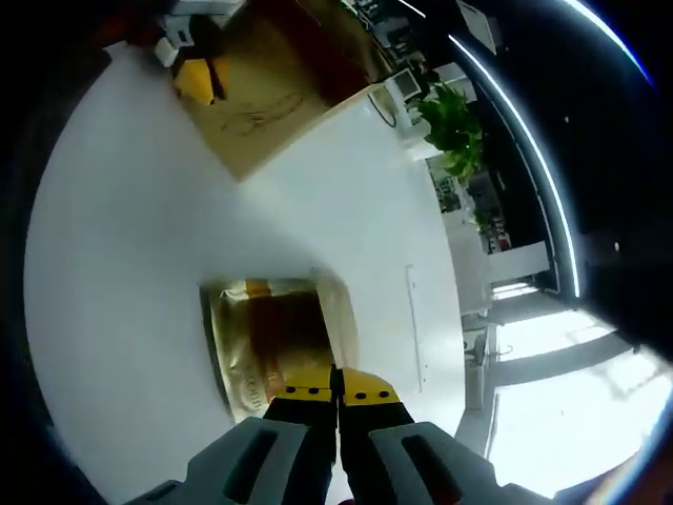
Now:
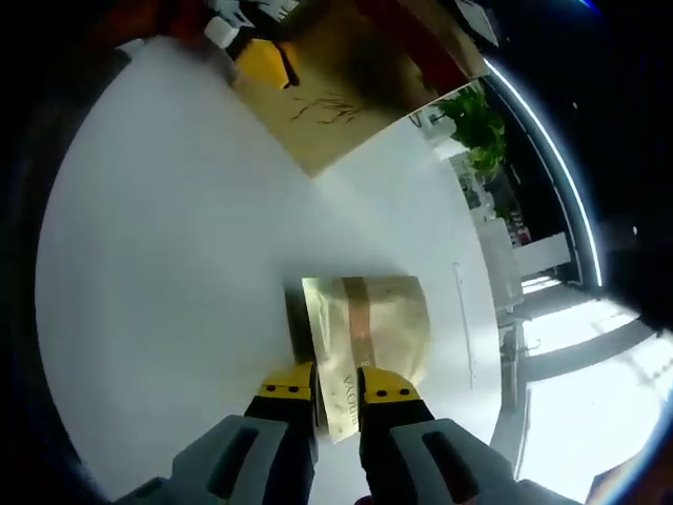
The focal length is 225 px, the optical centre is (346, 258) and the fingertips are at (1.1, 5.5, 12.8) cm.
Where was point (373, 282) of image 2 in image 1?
[283, 284]
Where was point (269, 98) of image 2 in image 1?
[205, 110]
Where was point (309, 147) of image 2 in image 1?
[236, 155]
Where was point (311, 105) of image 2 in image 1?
[235, 116]
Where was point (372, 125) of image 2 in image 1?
[292, 132]
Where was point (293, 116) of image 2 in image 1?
[223, 126]
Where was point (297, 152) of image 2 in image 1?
[227, 159]
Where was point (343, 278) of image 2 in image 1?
[246, 279]
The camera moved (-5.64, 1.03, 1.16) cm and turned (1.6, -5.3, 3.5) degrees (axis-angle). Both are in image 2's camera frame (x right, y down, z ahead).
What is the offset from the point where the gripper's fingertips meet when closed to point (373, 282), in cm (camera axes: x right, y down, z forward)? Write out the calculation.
Match in image 1: (283, 284)
Lens distortion: small
Corrected for the turn = (283, 284) rotated by (-1.6, 5.3, -3.5) degrees = (307, 293)
Shift in x = 307 − 373 = -66 px
Pixels from centre = 307 − 346 = -39 px
Depth = (focal length × move right − pixels from centre × move ahead) ÷ shift = (225 × (-5.64) − (-39) × 1.16) ÷ (-66) = (-1269 − (-45.24)) ÷ (-66) = -1223.76 ÷ (-66) = 18.5 cm
Right of the camera = (x − centre x) × depth ÷ focal length = (373 − 346) × 18.5 ÷ 225 = 2.2 cm
Down from the camera = (y − centre y) × depth ÷ focal length = (282 − 258) × 18.5 ÷ 225 = 2.0 cm
From the fingertips = (right, down, depth) − fingertips = (2.2, 2.0, 18.5) − (1.1, 5.5, 12.8) = (1.1, -3.5, 5.7) cm
Would closing now pinch that exact spot? no
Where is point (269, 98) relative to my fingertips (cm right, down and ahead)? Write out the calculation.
Match in image 1: (205, 110)
Lens distortion: too large to triangulate
Depth by eye ≈ 14.0 cm
Right of the camera ≈ -6.2 cm
Down from the camera ≈ -13.1 cm
From the fingertips = (right, down, depth) − fingertips = (-6.2, -13.1, 14.0) − (1.1, 5.5, 12.8) = (-7.3, -18.6, 1.2) cm
Would closing now pinch that exact spot? no
